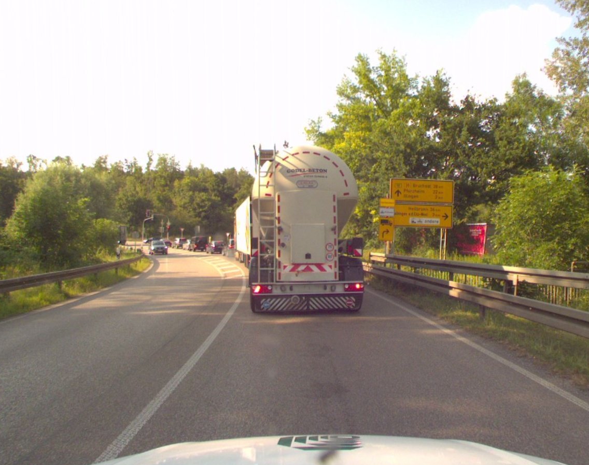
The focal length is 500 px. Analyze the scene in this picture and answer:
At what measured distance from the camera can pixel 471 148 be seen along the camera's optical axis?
2857 cm

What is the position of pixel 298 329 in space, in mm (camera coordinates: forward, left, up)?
(8947, -100, -1720)

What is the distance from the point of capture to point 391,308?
37.9 feet

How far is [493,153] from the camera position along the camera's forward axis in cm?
2729

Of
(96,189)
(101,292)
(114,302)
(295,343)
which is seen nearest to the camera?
(295,343)

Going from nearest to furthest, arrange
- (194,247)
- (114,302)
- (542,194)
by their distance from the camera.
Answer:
(114,302)
(542,194)
(194,247)

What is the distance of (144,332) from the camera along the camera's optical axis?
8717 mm

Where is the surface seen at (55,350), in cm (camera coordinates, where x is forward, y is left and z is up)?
(750, 351, -173)

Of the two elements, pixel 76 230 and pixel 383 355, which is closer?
pixel 383 355

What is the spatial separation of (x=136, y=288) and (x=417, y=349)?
13.3 metres

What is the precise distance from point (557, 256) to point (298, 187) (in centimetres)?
1097

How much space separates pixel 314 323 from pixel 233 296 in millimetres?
5335

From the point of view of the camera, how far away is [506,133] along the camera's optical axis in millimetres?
28084

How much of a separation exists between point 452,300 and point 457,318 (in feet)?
9.21

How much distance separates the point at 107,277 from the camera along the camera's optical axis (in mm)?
21947

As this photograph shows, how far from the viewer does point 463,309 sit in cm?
1064

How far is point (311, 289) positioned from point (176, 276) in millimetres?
14769

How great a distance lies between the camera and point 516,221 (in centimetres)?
1924

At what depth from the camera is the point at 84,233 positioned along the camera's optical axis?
26495 millimetres

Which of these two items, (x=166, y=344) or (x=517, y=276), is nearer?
(x=166, y=344)

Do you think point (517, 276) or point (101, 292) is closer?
point (517, 276)

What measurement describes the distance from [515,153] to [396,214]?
10450 millimetres

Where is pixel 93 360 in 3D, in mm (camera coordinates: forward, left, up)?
(6679, 2634, -1674)
